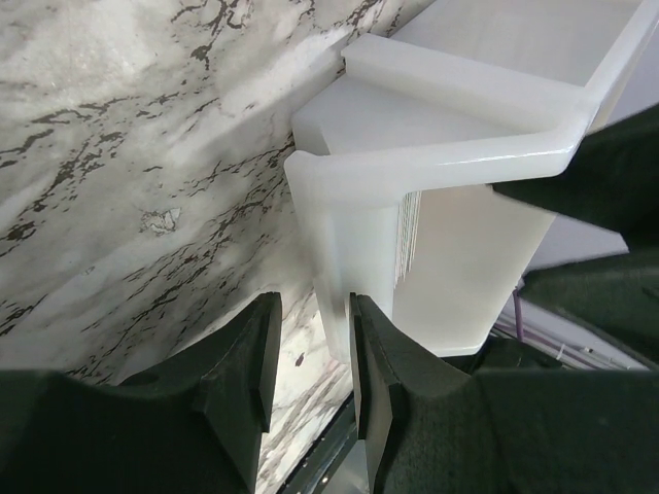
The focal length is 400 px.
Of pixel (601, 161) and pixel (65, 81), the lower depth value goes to pixel (65, 81).
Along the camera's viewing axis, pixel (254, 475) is 11.2 cm out.
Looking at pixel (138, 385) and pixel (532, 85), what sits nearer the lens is pixel (138, 385).
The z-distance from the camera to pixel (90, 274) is 9.5 cm.
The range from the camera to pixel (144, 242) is 10.4 cm.
